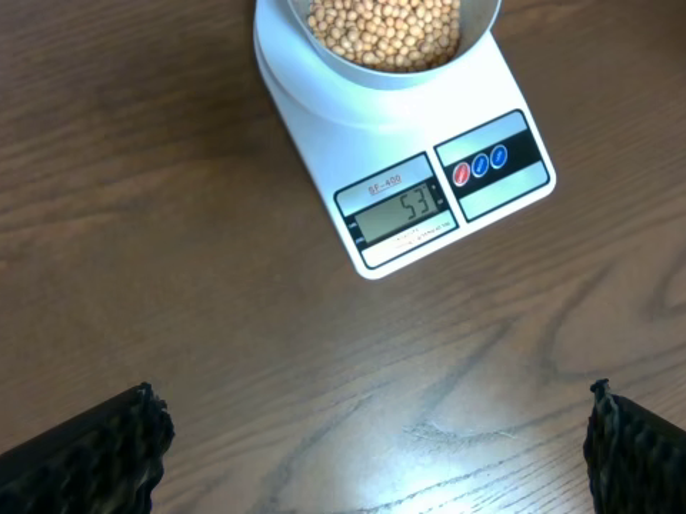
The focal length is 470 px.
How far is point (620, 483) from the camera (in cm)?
8.9
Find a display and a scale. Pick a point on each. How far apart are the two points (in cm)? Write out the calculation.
Display: at (405, 207), depth ≈ 30.3 cm
Scale: at (425, 154), depth ≈ 30.4 cm
Gap across the image ≈ 3.7 cm
Depth gap = 30.4 − 30.3 = 0.1 cm
Distance = √(gap across the image² + depth gap²) = √(3.7² + 0.1²) = 3.7 cm
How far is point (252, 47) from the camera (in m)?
0.318
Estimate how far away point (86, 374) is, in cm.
29.1
